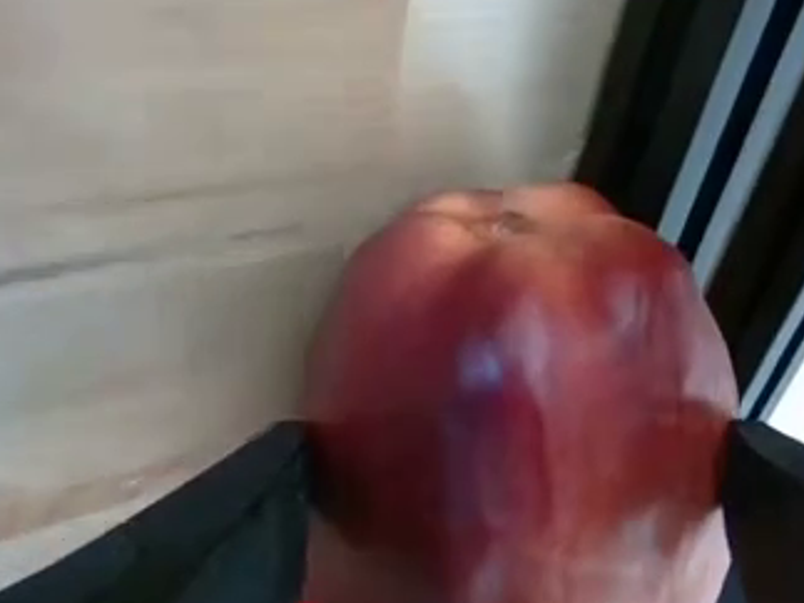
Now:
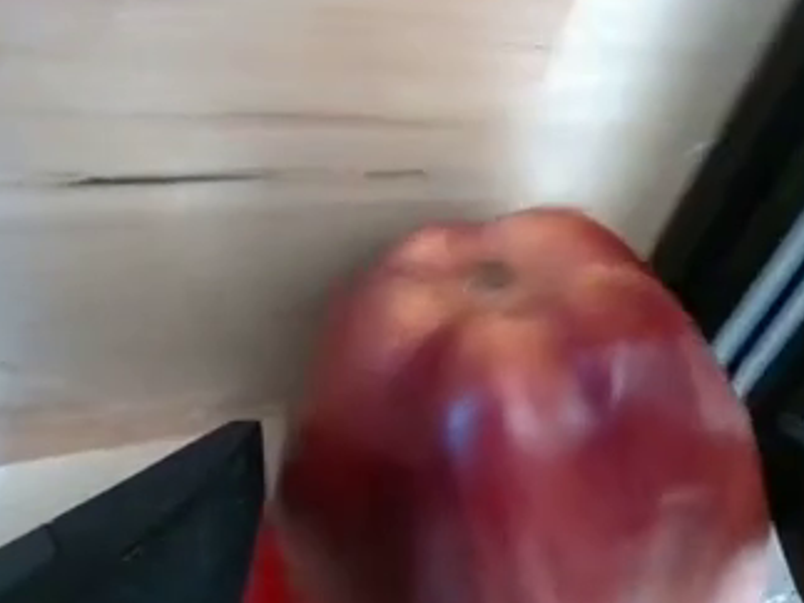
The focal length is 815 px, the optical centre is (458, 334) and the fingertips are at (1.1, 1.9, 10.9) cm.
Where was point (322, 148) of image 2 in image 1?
[193, 220]
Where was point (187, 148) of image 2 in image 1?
[61, 239]
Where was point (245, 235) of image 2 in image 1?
[144, 308]
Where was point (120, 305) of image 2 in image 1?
[35, 390]
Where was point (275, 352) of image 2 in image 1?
[216, 403]
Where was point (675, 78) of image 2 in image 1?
[522, 105]
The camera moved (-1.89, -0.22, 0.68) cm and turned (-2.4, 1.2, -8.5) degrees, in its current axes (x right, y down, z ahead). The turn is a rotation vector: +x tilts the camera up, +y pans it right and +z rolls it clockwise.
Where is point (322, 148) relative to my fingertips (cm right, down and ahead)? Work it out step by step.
In image 1: (193, 220)
Lens distortion: small
Corrected for the turn = (193, 220) rotated by (2.4, -1.2, 8.5) degrees = (195, 144)
Shift in x = 195 - 322 = -127 px
Pixels from centre = 195 - 458 = -263 px
Depth = (focal length · move right - pixels from centre · move ahead) / shift = (815 · (-1.89) - (-263) · 0.68) / (-127) = (-1540.35 - (-178.84)) / (-127) = -1361.51 / (-127) = 10.7 cm
Right of the camera = (x - centre x) · depth / focal length = (322 - 458) · 10.7 / 815 = -1.8 cm
Down from the camera = (y - centre y) · depth / focal length = (148 - 334) · 10.7 / 815 = -2.4 cm
Offset = (right, down, depth) - fingertips = (-1.8, -2.4, 10.7) - (1.1, 1.9, 10.9) = (-2.9, -4.3, -0.2) cm
Between the fingers? no
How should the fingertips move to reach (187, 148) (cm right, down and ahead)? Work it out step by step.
In image 1: (61, 239)
Lens distortion: small
Corrected for the turn = (61, 239) rotated by (2.4, -1.2, 8.5) degrees = (58, 143)
Shift in x = 58 - 187 = -129 px
Pixels from centre = 58 - 458 = -400 px
Depth = (focal length · move right - pixels from centre · move ahead) / shift = (815 · (-1.89) - (-400) · 0.68) / (-129) = (-1540.35 - (-272)) / (-129) = -1268.35 / (-129) = 9.8 cm
Right of the camera = (x - centre x) · depth / focal length = (187 - 458) · 9.8 / 815 = -3.3 cm
Down from the camera = (y - centre y) · depth / focal length = (148 - 334) · 9.8 / 815 = -2.2 cm
Offset = (right, down, depth) - fingertips = (-3.3, -2.2, 9.8) - (1.1, 1.9, 10.9) = (-4.4, -4.1, -1.1) cm
Between the fingers? no
